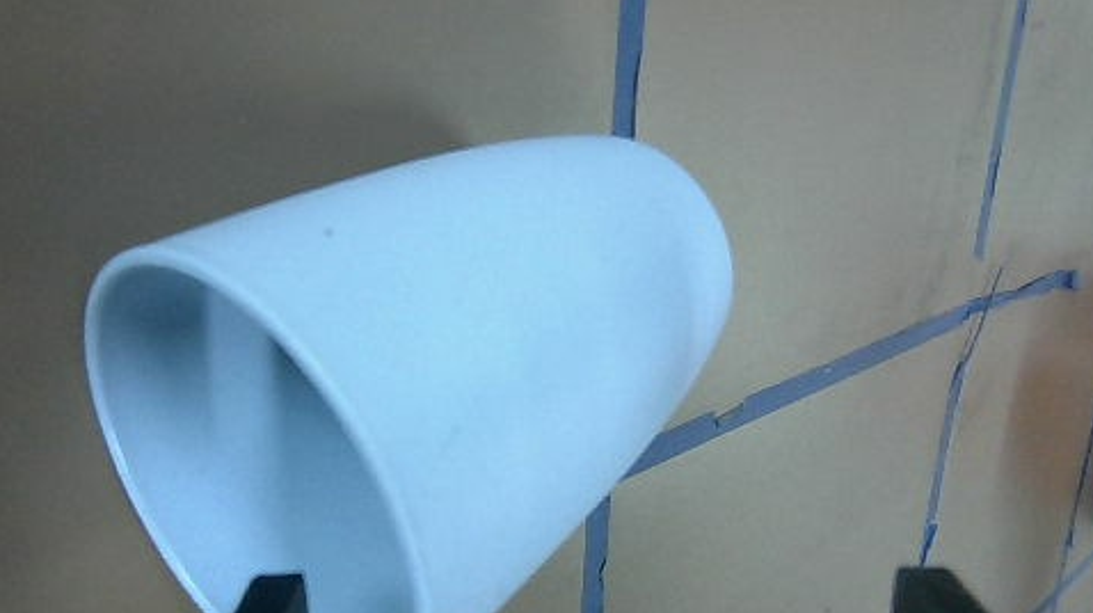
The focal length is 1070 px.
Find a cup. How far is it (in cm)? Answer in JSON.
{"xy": [376, 387], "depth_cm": 13.6}
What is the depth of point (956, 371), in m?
0.469
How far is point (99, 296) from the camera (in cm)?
16.4
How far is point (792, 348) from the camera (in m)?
0.357
